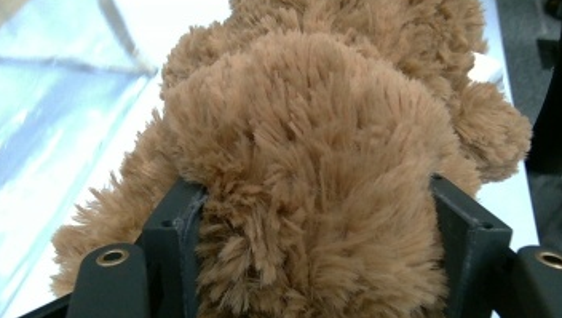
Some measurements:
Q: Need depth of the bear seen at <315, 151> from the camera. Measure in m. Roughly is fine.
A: Roughly 0.07m from the viewpoint.
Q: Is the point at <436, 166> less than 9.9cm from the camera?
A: Yes.
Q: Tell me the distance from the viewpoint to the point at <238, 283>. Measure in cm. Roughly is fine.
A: Roughly 7cm from the viewpoint.
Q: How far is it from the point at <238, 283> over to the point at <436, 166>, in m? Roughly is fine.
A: Around 0.05m, point to point.
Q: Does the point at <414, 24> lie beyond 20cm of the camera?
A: No.
